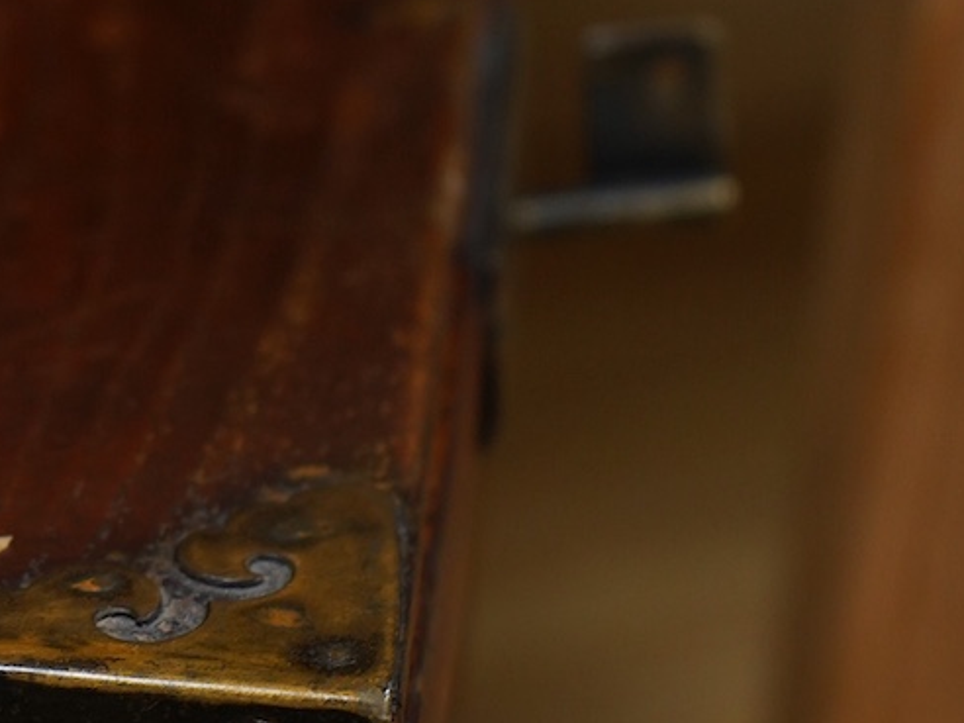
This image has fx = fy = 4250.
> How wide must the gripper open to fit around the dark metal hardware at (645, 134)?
34 mm
